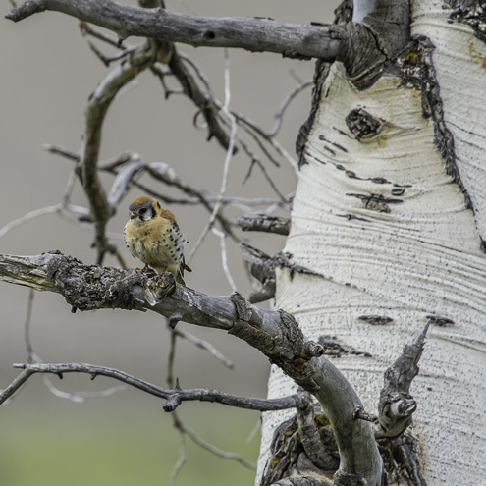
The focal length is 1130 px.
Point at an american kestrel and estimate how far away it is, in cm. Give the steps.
Pixel: (155, 238)
Edge pixels: (134, 199), (183, 284)
Span in pixels = √((183 − 134)² + (284 − 199)²) = 98 px
Physical span ≈ 21.0 cm
Distance from the camera = focal length × physical span ÷ span in pixels = 1130 × 21.0 ÷ 98 = 242.1 cm
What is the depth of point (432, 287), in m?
1.952
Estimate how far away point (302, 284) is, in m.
2.044
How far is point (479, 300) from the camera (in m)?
1.955
